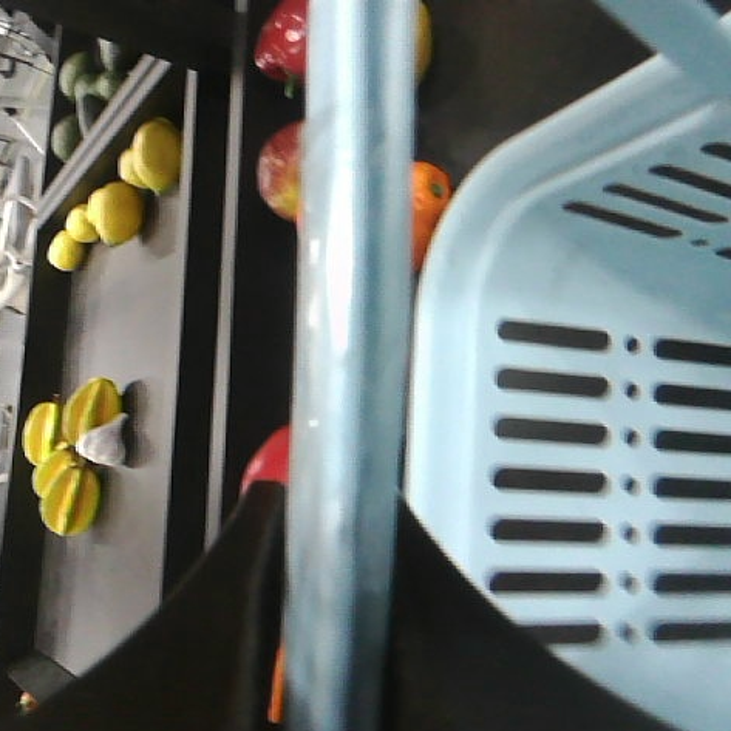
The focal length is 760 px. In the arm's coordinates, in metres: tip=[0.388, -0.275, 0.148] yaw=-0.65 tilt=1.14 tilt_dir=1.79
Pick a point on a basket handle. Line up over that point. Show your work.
Basket handle: at (683, 30)
Where the gripper would land: right of the picture
Offset right in the picture ≈ 0.034 m, ignoring height (the point only appears left of the landing spot because of the viewpoint)
Offset up in the picture ≈ 0.095 m
Picture right, in the arm's axes = (cos(yaw), sin(yaw)) = (cos(-0.65), sin(-0.65)) = (0.796, -0.605)
Picture up, in the arm's axes = (-sin(yaw), cos(yaw)) = (0.605, 0.796)
Move = offset right × picture right + offset up × picture up = 0.034 × (0.796, -0.605) + 0.095 × (0.605, 0.796) = (0.085, 0.055) m
Target = tip + move = (0.388, -0.275) + (0.085, 0.055) = (0.473, -0.220) m
Distance to move = √(0.085² + 0.055²) = 0.101 m
Lined up already (within 0.02 m)? 0.101 ≥ 0.02, so no
